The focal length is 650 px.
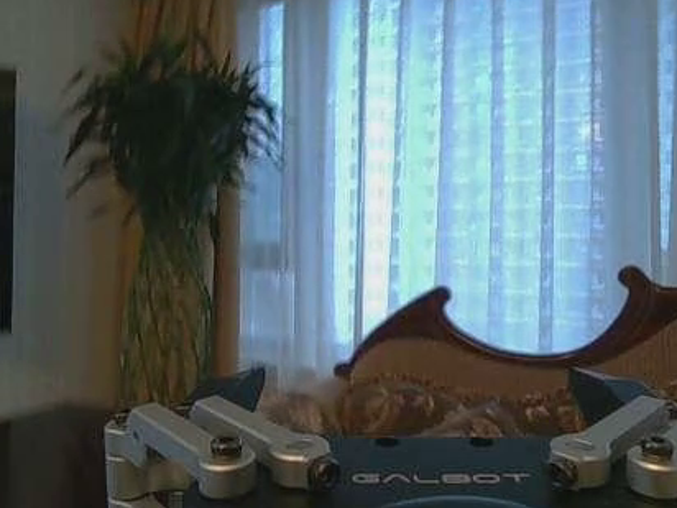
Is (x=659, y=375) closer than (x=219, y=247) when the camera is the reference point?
Yes

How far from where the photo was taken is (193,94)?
6.392ft

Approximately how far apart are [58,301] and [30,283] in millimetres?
158

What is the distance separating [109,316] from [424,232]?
1517mm

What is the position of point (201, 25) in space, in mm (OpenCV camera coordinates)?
(-597, -1006, 2834)

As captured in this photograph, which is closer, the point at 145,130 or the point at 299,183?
the point at 145,130

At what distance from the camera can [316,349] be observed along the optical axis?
2.80 m

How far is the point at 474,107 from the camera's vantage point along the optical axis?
2479mm

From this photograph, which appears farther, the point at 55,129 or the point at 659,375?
the point at 55,129

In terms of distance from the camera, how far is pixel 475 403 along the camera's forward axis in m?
1.65

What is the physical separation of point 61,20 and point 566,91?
206.8cm

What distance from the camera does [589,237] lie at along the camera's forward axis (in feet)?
7.52

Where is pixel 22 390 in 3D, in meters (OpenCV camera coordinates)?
(-1.255, 0.542, 2.669)

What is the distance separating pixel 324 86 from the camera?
9.093 feet

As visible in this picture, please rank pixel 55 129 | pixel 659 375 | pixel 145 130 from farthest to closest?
pixel 55 129
pixel 145 130
pixel 659 375

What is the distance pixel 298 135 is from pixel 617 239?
1398 millimetres

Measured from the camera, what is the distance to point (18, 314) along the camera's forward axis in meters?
2.64

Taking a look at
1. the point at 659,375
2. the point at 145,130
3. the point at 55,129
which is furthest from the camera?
the point at 55,129

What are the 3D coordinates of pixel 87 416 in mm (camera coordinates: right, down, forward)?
(-313, 204, 837)

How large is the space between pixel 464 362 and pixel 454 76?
47.91 inches

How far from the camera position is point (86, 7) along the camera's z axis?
2819 mm

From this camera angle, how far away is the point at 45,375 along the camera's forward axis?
2.76 m

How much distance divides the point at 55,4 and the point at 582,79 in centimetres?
214.0
